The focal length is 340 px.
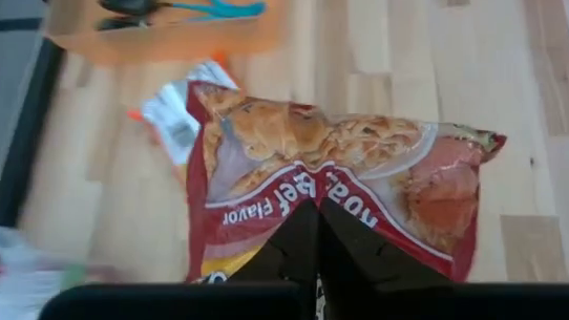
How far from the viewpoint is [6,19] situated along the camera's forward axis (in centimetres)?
173.2

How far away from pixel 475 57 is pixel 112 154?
1.325 feet

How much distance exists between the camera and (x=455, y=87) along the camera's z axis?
339 millimetres

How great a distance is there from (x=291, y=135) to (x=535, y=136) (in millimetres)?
305

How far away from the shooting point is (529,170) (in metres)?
0.305

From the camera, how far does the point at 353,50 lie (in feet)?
1.217

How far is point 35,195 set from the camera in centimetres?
38.2

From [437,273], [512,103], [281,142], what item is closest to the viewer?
[437,273]

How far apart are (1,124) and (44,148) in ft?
4.993

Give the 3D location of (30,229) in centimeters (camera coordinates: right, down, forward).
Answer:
(-27.6, 7.5, 37.1)

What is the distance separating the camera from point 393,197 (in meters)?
0.110

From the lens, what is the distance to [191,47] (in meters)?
0.383

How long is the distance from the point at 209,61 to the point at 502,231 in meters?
0.328

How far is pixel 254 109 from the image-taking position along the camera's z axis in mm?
123

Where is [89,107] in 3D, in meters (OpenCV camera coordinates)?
(-0.233, -0.063, 0.406)

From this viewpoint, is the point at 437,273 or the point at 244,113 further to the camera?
the point at 244,113

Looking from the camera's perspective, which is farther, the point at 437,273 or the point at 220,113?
the point at 220,113

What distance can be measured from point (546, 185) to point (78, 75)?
1.721 feet

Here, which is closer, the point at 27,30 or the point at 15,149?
the point at 15,149

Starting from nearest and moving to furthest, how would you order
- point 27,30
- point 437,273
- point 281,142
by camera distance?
point 437,273, point 281,142, point 27,30

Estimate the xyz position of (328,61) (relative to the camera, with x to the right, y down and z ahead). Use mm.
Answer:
(48, -109, 372)

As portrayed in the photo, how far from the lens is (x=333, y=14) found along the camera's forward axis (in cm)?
38.9

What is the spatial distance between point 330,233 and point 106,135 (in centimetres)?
37.8
